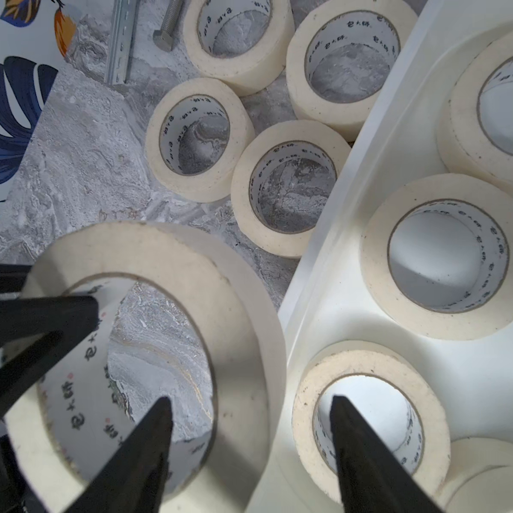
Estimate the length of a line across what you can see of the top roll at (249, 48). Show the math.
Actual size ≈ 10.7 cm
Opposite edges: (186, 48), (287, 48)
Apparent size = 287 − 186 = 101 px
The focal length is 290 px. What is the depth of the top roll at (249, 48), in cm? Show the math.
Depth = focal length × actual size ÷ apparent size = 290 × 10.7 ÷ 101 = 30.7 cm
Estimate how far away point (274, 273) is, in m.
0.29
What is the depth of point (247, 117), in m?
0.29
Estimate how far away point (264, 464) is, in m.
0.09
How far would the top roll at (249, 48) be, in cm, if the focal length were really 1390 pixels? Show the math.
Depth = focal length × actual size ÷ apparent size = 1390 × 10.7 ÷ 101 = 147.3 cm
